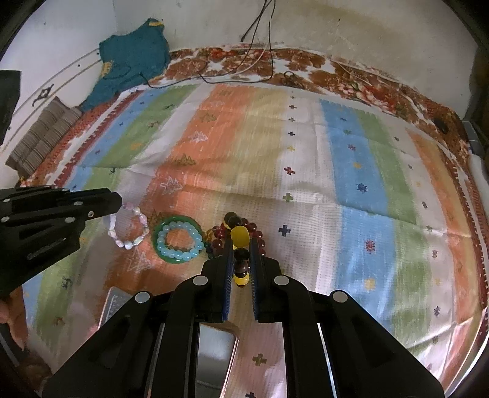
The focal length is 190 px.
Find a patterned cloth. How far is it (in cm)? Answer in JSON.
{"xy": [359, 203], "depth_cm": 27.7}
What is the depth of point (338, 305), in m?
0.06
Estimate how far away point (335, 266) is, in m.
0.22
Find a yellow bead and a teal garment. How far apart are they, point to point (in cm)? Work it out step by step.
Yellow bead: pixel (240, 235), depth ≈ 12.2 cm
Teal garment: pixel (133, 64), depth ≈ 57.1 cm
Difference in the image plane ≈ 80.8 cm
Depth difference = 57.1 − 12.2 = 44.9 cm
Distance = √(difference in the image plane² + depth difference²) = √(80.8² + 44.9²) = 92.4 cm
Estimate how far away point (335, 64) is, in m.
0.57
